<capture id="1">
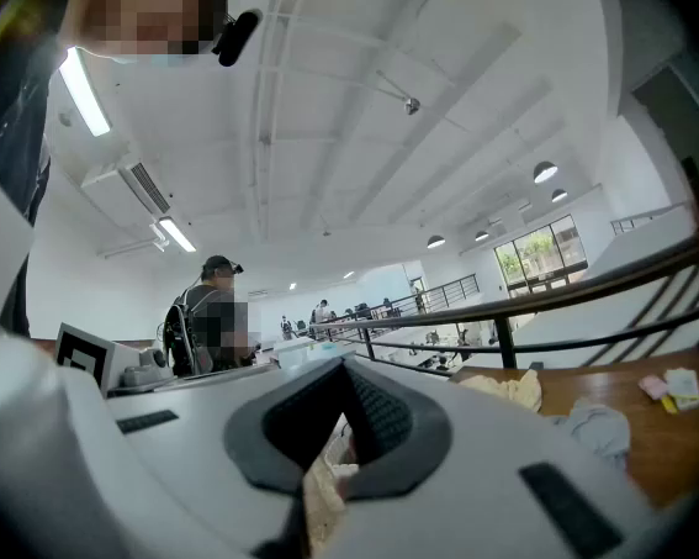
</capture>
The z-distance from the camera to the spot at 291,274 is 4.67m.
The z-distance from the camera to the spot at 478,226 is 5.65m.
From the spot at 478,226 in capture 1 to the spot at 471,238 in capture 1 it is 0.52m.
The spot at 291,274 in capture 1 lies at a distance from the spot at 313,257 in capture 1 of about 0.74m.
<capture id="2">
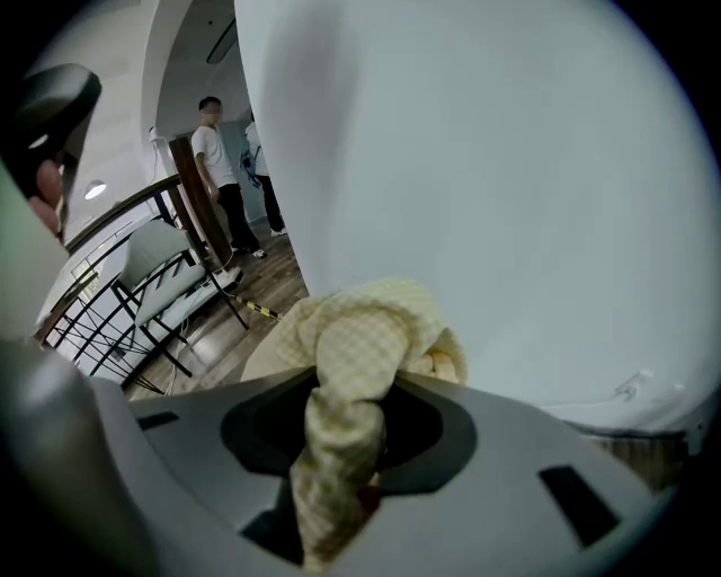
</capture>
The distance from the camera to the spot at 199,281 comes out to 0.62m.
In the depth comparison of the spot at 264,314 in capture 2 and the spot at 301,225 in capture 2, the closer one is the spot at 301,225 in capture 2.
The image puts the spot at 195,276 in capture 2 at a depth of 0.62m.
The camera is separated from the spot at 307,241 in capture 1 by 4.80m.
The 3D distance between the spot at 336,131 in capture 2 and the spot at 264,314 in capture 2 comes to 1.05m.
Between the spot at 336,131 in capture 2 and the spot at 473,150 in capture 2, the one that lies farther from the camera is the spot at 336,131 in capture 2.
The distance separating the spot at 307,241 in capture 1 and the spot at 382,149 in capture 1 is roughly 2.90m.
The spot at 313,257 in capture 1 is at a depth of 4.87m.
